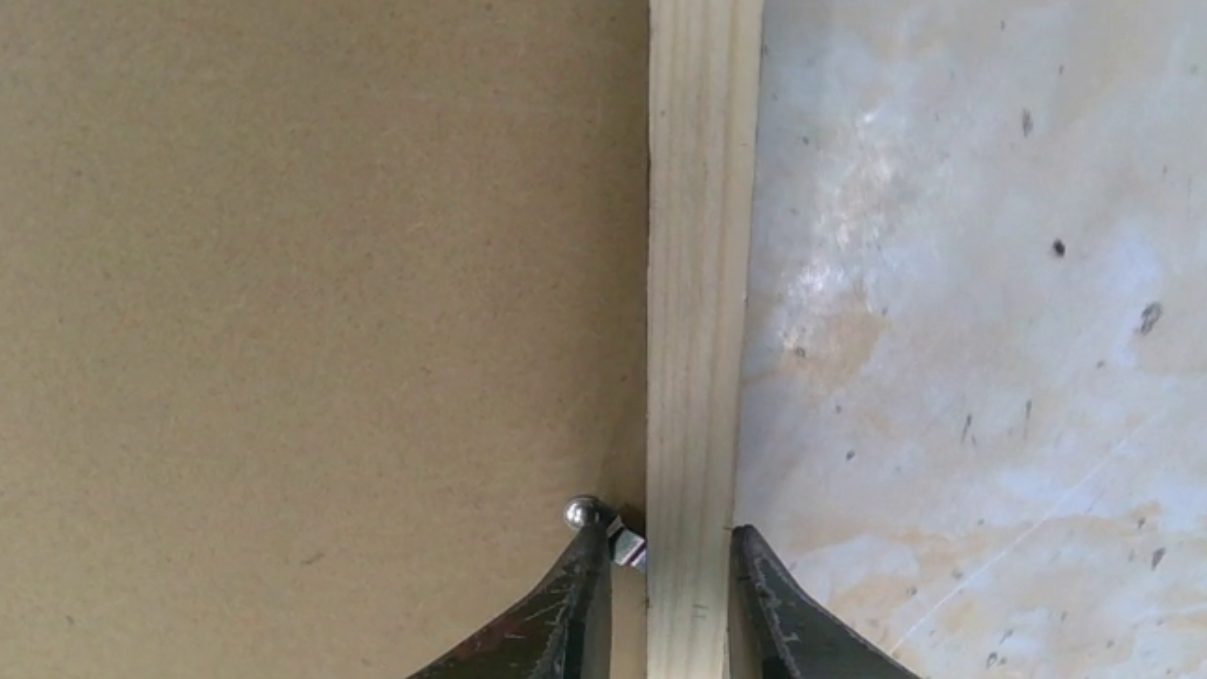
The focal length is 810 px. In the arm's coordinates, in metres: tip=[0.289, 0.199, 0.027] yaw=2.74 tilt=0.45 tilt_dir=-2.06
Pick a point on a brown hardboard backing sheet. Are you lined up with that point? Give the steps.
Brown hardboard backing sheet: pixel (275, 191)
Going straight down, the gripper lands at: (674, 533)
Gap right in the image ~ -0.062 m
Gap up in the image ~ 0.062 m
Image right, in the arm's axes = (cos(yaw), sin(yaw)) = (cos(2.74), sin(2.74)) = (-0.920, 0.391)
Image up, in the arm's axes = (-sin(yaw), cos(yaw)) = (-0.391, -0.920)
Move = gap right * image right + gap up * image up = -0.062 * (-0.920, 0.391) + 0.062 * (-0.391, -0.920) = (0.033, -0.081) m
Goal = tip + move = (0.289, 0.199) + (0.033, -0.081) = (0.322, 0.118) m
Length of the move = sqrt(0.033**2 + (-0.081)**2) = 0.087 m
Lined up (within 0.02 m)? 0.087 >= 0.02, so no
